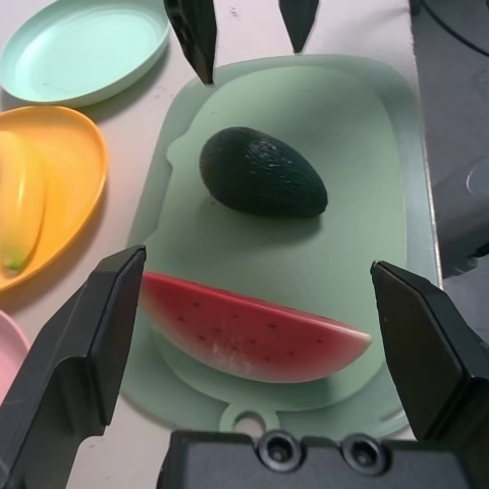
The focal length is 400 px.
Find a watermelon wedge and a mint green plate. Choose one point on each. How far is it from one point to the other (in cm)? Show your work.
Watermelon wedge: at (247, 336), depth ≈ 20.3 cm
Mint green plate: at (78, 51), depth ≈ 45.5 cm
Difference in the image plane ≈ 32.1 cm
Depth difference = 45.5 − 20.3 = 25.2 cm
Straight-line distance = √(difference in the image plane² + depth difference²) = √(32.1² + 25.2²) = 40.8 cm
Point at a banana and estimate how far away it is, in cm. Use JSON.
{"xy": [6, 150], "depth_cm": 36.3}
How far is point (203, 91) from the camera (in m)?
0.38
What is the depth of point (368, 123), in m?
0.32
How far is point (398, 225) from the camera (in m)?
0.27
